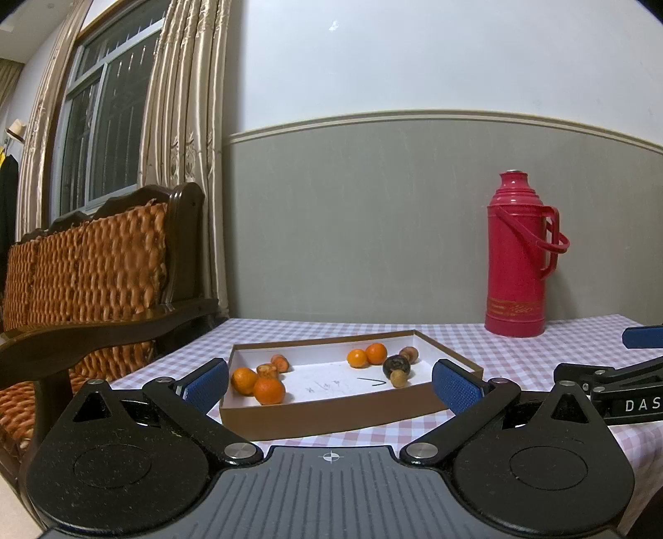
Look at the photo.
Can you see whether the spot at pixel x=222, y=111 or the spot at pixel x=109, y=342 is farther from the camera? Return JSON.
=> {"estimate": "spot at pixel x=222, y=111"}
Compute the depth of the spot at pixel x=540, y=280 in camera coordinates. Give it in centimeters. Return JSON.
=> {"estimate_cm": 56.1}
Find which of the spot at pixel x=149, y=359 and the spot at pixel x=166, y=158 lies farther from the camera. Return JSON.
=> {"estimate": "spot at pixel x=166, y=158"}
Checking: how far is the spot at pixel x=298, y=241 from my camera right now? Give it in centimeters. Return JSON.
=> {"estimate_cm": 83.3}
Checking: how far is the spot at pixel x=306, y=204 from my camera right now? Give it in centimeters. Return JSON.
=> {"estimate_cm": 81.4}
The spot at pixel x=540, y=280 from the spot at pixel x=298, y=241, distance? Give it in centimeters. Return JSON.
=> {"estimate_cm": 61.6}
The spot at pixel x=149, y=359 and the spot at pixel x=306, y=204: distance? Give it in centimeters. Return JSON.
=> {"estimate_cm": 57.9}
